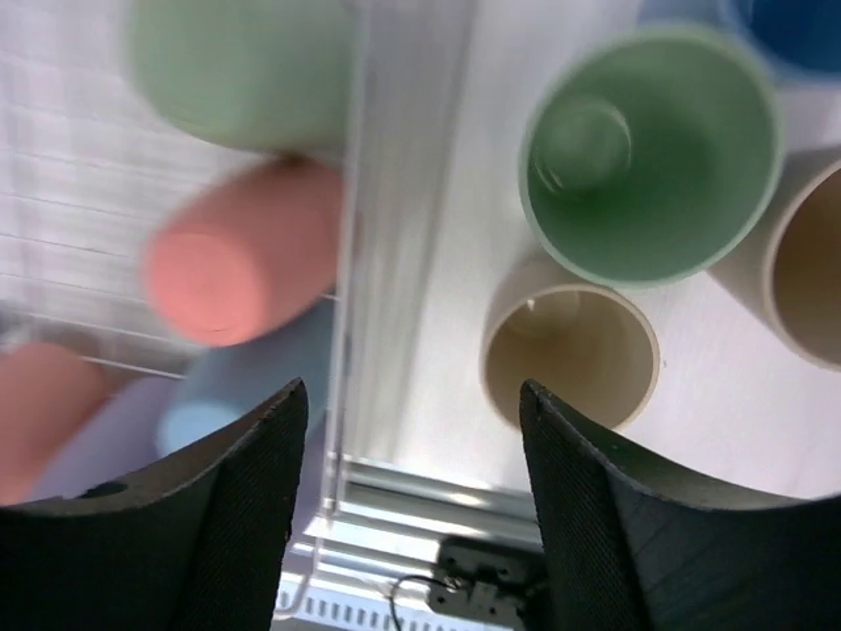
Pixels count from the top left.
Q: how far are the fingertips from the green cup at pixel (652,157)? Tell me briefly.
Around 199 millimetres to the green cup at pixel (652,157).

With respect to the gripper, is the dish rack at pixel (454,72) located on the left or on the right? Tell me briefly.
Pretty sure it's right.

Quick sanity check: is the blue cup at pixel (229,380) closer than 290 millimetres to the end effector tips? Return a boolean.
true

Advance the TCP 400 millimetres along its approach direction: would it remain short of the dish rack at pixel (454,72)? Return a boolean.
false

